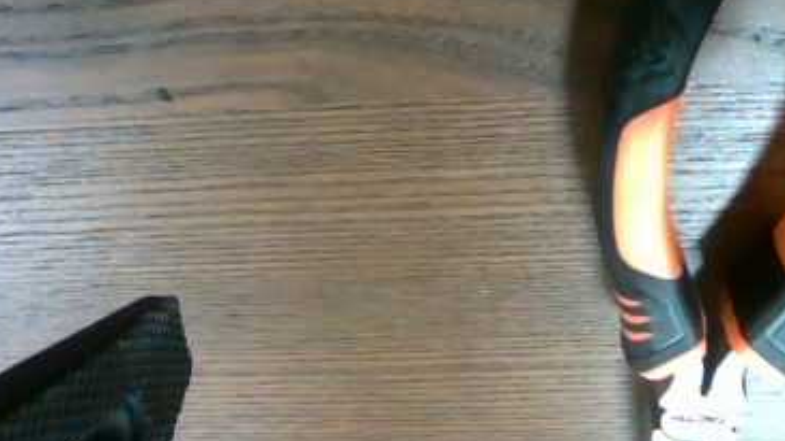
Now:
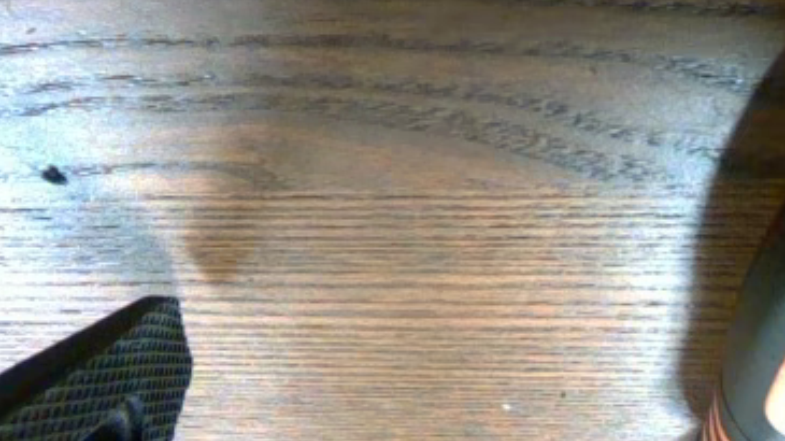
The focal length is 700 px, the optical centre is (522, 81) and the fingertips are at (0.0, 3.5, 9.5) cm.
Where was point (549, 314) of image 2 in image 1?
[515, 201]
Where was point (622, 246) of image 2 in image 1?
[564, 140]
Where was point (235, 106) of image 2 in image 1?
[299, 37]
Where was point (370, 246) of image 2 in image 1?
[387, 147]
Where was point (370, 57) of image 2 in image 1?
out of view
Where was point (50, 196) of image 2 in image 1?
[159, 114]
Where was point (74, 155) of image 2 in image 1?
[182, 80]
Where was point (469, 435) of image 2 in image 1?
[456, 322]
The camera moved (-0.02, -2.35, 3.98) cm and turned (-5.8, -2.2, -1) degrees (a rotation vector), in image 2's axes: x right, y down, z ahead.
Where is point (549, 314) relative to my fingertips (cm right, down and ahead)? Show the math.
In image 1: (515, 201)
Lens distortion: small
Without the rotation = (515, 201) rotated by (5.8, 2.2, 1) degrees = (540, 129)
Disparity in y = 129 - 314 = -185 px
Pixels from centre = 129 - 81 = 48 px
Depth = (focal length * move down - pixels from centre * move ahead) / disparity = (700 * (-2.35) - 48 * 3.98) / (-185) = (-1645 - 191.04) / (-185) = -1836.04 / (-185) = 9.9 cm
Right of the camera = (x - centre x) * depth / focal length = (549 - 522) * 9.9 / 700 = 0.4 cm
Down from the camera = (y - centre y) * depth / focal length = (314 - 81) * 9.9 / 700 = 3.3 cm
Offset = (right, down, depth) - fingertips = (0.4, 3.3, 9.9) - (0.0, 3.5, 9.5) = (0.4, -0.2, 0.4) cm
Between the fingers? yes
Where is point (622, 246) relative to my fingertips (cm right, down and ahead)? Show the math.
In image 1: (564, 140)
Lens distortion: small
Without the rotation = (564, 140) rotated by (5.8, 2.2, 1) degrees = (590, 70)
Disparity in y = 70 - 246 = -176 px
Pixels from centre = 70 - 81 = -11 px
Depth = (focal length * move down - pixels from centre * move ahead) / disparity = (700 * (-2.35) - (-11) * 3.98) / (-176) = (-1645 - (-43.78)) / (-176) = -1601.22 / (-176) = 9.1 cm
Right of the camera = (x - centre x) * depth / focal length = (622 - 522) * 9.1 / 700 = 1.3 cm
Down from the camera = (y - centre y) * depth / focal length = (246 - 81) * 9.1 / 700 = 2.1 cm
Offset = (right, down, depth) - fingertips = (1.3, 2.1, 9.1) - (0.0, 3.5, 9.5) = (1.3, -1.4, -0.4) cm
Between the fingers? maybe
